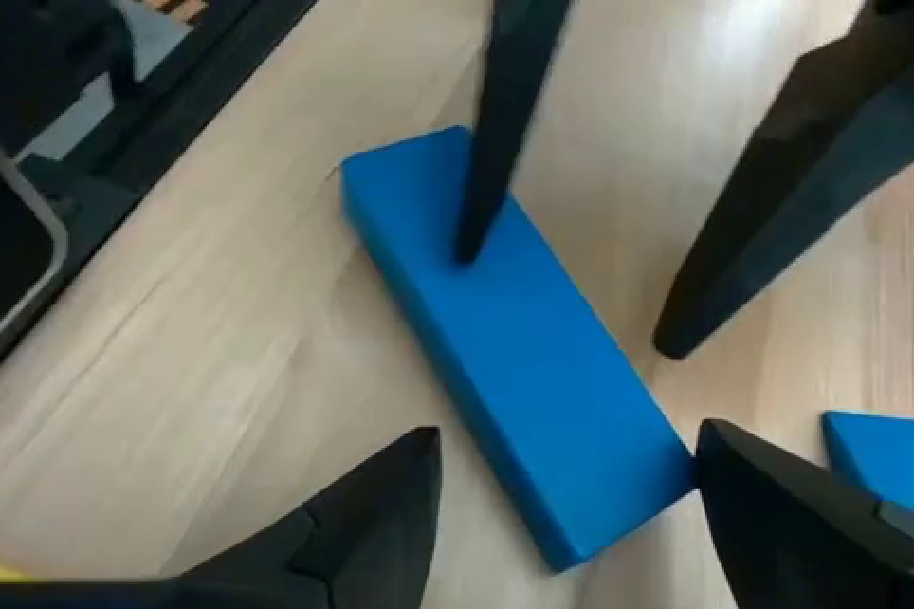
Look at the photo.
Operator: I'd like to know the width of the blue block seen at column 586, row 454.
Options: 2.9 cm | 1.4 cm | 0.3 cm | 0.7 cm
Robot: 2.9 cm
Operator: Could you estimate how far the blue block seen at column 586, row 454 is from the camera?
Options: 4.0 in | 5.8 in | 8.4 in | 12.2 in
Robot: 4.0 in
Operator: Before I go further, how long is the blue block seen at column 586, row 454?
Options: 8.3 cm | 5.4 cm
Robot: 8.3 cm
